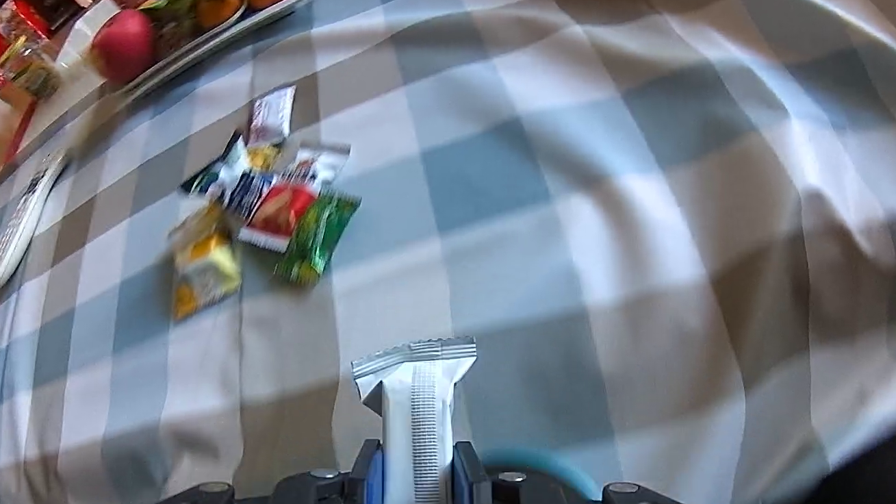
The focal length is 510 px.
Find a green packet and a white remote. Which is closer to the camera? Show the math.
Green packet: pixel (317, 239), depth ≈ 27.9 cm
White remote: pixel (18, 220), depth ≈ 42.7 cm
Depths: 27.9 < 42.7
Closer: green packet
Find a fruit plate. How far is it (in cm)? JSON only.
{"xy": [268, 9], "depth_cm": 39.6}
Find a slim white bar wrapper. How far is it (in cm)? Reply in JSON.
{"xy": [417, 426], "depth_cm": 13.0}
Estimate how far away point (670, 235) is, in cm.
22.7
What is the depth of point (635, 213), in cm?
23.6
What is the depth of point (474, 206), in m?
0.269
